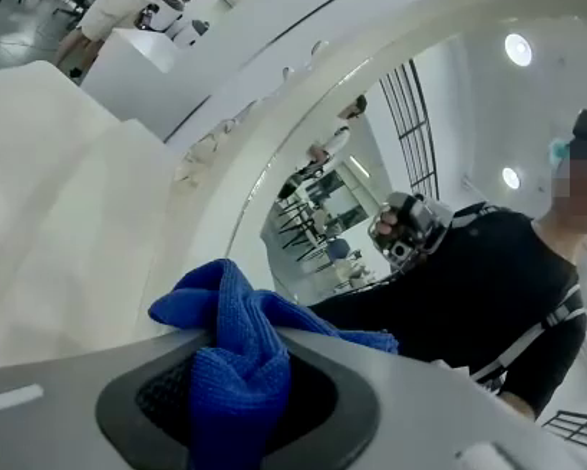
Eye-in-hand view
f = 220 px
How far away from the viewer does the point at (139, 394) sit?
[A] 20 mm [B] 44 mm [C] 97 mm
[B]
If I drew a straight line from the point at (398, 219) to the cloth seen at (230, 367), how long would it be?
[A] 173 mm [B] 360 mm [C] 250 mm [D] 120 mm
[B]
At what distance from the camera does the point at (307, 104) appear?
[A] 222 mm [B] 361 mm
[A]
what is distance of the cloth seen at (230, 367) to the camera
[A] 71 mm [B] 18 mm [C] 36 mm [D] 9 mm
[A]
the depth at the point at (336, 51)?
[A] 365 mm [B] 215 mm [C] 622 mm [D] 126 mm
[B]
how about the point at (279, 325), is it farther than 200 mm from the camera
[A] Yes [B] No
[B]
